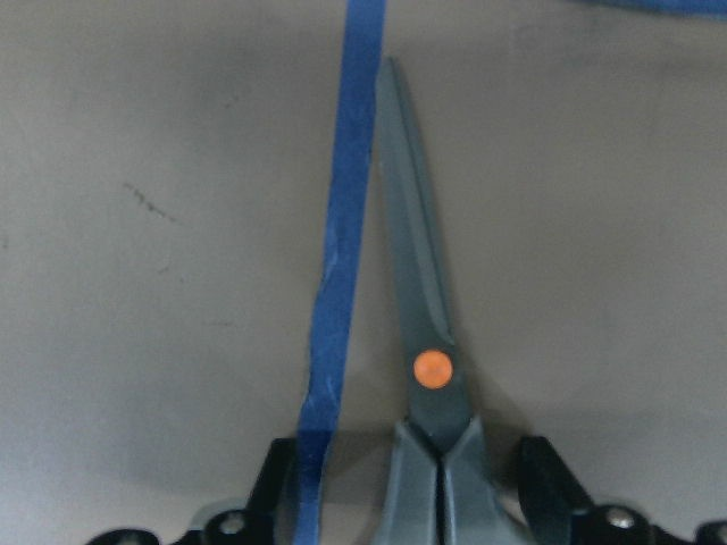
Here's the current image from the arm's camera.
The range from the camera to the surface at (42, 467) is 15 centimetres.
The direct distance between the surface at (563, 471) and the scissors at (423, 328) works out to 5 centimetres.
The estimated depth of the surface at (682, 523) from the camera is 15 centimetres.
In camera coordinates, the scissors at (423, 328) has a depth of 14 centimetres.
The surface at (253, 38) has a depth from the camera of 14 centimetres.
